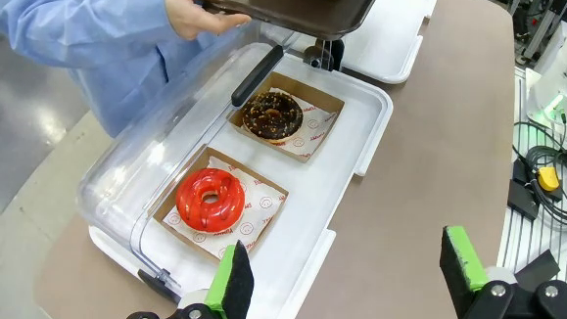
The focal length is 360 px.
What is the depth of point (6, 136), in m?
1.329
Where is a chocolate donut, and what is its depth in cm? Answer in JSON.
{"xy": [272, 114], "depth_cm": 54.3}
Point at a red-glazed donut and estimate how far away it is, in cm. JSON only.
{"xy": [213, 217], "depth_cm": 42.4}
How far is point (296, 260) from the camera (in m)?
0.436
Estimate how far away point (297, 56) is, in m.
0.638
